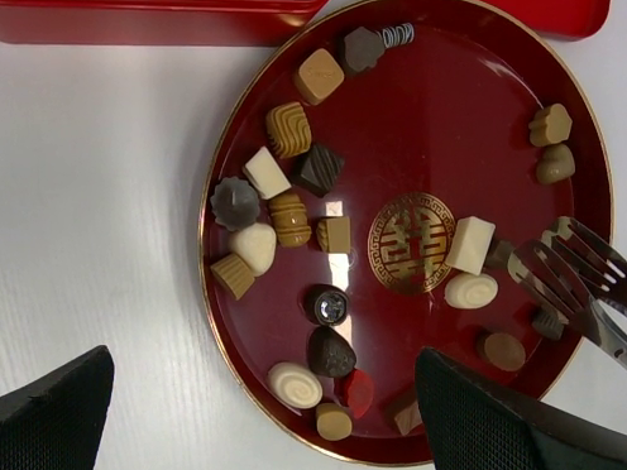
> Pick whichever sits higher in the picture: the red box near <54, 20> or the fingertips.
The red box near <54, 20>.
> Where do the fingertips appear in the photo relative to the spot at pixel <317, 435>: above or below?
Above.
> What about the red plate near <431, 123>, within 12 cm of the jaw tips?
Nope.
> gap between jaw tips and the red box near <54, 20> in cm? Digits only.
19.9
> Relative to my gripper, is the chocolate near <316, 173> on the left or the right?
right
